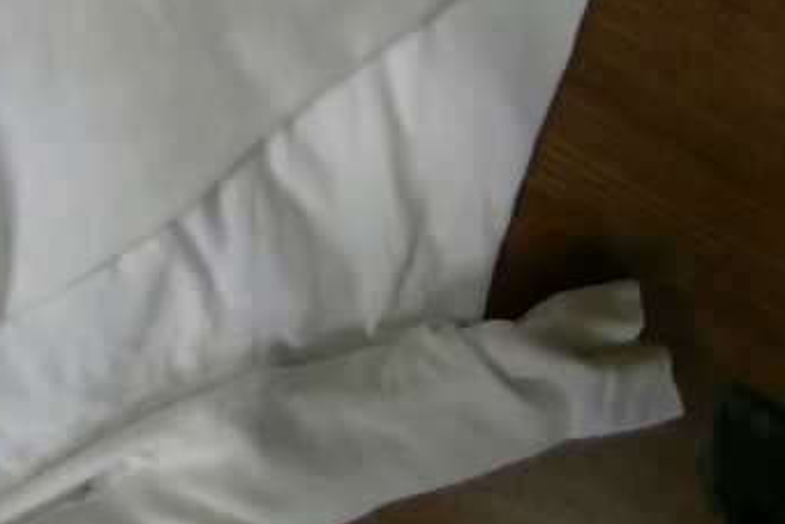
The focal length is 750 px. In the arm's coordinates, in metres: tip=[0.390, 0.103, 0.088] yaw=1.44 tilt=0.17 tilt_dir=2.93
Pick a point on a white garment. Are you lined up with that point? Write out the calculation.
White garment: at (95, 10)
Spot straight below the gripper: (337, 181)
Error right in the image ≈ -0.050 m
Error up in the image ≈ 0.043 m
Image right, in the arm's axes = (cos(yaw), sin(yaw)) = (cos(1.44), sin(1.44)) = (0.130, 0.991)
Image up, in the arm's axes = (-sin(yaw), cos(yaw)) = (-0.991, 0.130)
Move = error right · image right + error up · image up = -0.050 · (0.130, 0.991) + 0.043 · (-0.991, 0.130) = (-0.049, -0.044) m
Target = tip + move = (0.390, 0.103) + (-0.049, -0.044) = (0.341, 0.059) m
Length of the move = √((-0.049)² + (-0.044)²) = 0.066 m
Lined up (within 0.02 m)? 0.066 ≥ 0.02, so no
